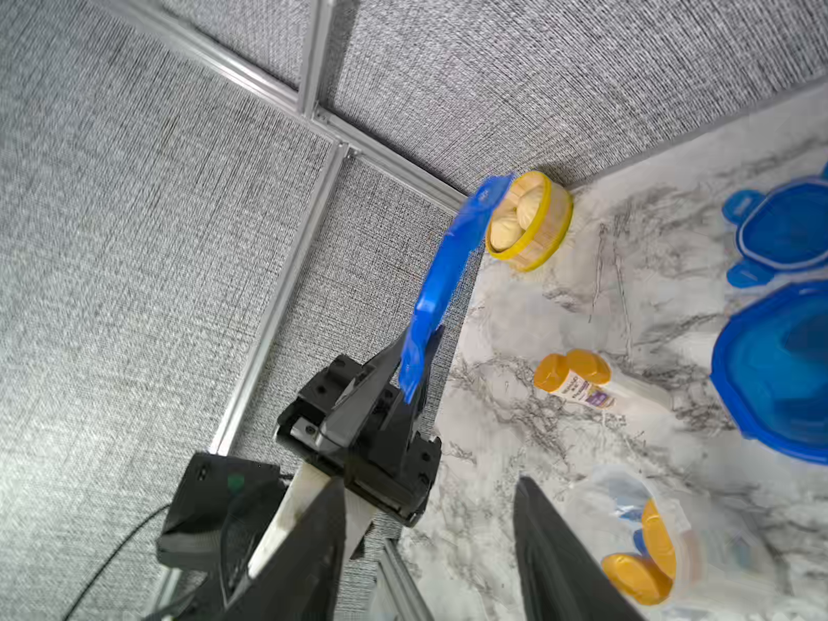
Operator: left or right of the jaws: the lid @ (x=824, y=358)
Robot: right
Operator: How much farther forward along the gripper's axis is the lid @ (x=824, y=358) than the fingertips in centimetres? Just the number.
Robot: 8.5
